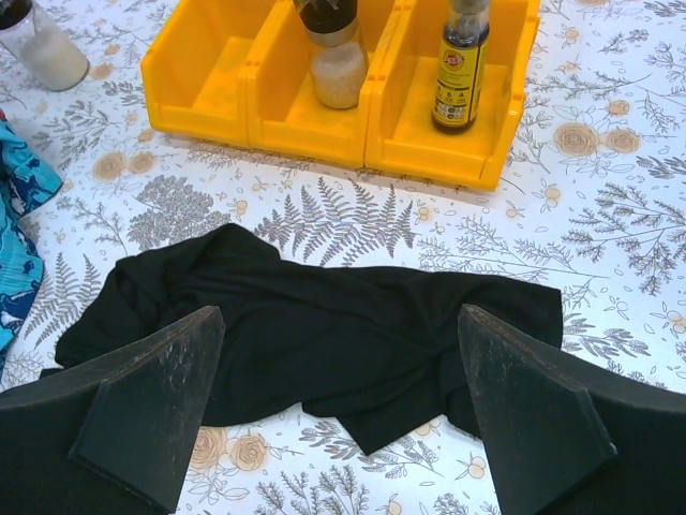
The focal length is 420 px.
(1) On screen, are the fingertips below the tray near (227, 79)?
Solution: Yes.
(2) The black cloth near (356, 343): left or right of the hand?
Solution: The answer is right.
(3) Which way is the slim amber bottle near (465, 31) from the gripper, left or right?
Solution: Easy: right.
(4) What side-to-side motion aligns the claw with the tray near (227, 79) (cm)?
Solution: 13.8 cm left, roughly.
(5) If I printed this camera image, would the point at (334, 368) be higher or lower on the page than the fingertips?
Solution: In the camera image, the point at (334, 368) appears lower than the fingertips.
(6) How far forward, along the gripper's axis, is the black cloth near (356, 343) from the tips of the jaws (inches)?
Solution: Something like 3.3 in.
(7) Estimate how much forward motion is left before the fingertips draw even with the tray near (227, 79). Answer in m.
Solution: Roughly 0.403 m ahead of the tips.
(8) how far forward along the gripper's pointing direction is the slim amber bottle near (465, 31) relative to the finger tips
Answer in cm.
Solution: Roughly 25.9 cm ahead of the tips.
